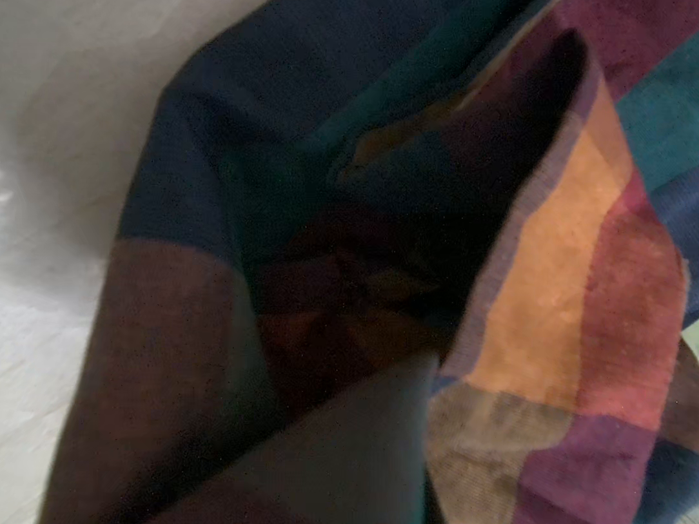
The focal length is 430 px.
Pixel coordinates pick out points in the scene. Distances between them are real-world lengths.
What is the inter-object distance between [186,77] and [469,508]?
11.3cm

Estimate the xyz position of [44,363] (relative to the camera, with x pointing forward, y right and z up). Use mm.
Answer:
(120, -76, -23)

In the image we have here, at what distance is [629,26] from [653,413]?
9.7cm

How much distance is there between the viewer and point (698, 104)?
0.112 metres

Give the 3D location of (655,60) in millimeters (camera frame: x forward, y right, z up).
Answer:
(109, 86, 53)

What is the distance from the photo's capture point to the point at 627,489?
114mm

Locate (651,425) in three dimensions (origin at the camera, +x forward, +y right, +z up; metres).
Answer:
(0.113, 0.079, -0.040)

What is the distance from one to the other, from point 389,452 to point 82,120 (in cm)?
8.8

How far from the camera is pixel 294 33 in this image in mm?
93

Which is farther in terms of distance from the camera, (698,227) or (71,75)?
(698,227)

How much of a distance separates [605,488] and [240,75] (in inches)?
5.14

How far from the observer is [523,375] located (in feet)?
0.328

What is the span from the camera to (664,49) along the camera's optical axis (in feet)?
0.352

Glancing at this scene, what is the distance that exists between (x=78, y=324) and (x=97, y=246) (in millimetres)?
21

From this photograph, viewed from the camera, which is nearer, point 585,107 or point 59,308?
point 585,107

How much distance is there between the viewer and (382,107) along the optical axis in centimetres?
10.2

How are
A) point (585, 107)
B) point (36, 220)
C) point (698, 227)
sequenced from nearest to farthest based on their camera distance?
1. point (585, 107)
2. point (36, 220)
3. point (698, 227)

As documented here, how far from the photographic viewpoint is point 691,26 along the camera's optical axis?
10.4 cm

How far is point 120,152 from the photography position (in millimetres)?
101

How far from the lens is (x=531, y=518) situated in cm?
11.2

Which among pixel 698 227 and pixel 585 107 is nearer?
pixel 585 107

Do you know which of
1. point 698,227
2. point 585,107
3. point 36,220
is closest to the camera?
point 585,107

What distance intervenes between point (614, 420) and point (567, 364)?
0.066 ft
